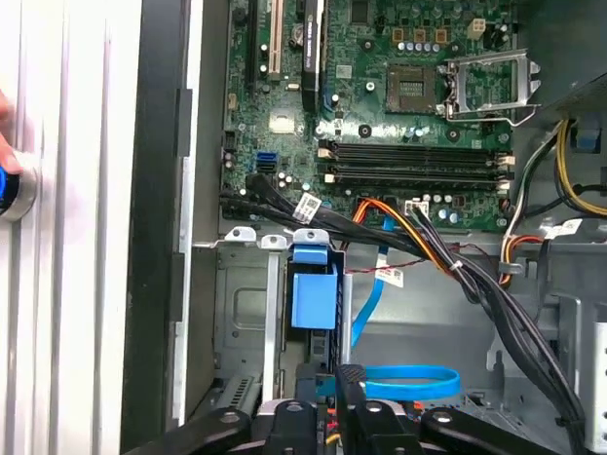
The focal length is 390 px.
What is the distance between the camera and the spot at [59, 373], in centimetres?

Around 34.5 cm

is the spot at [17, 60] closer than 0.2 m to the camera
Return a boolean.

False

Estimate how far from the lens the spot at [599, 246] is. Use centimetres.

Around 21.9 cm

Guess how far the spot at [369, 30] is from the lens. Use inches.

Around 13.2 in

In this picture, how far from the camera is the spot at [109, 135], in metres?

Around 0.354 m

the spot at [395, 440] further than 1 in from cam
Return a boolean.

True

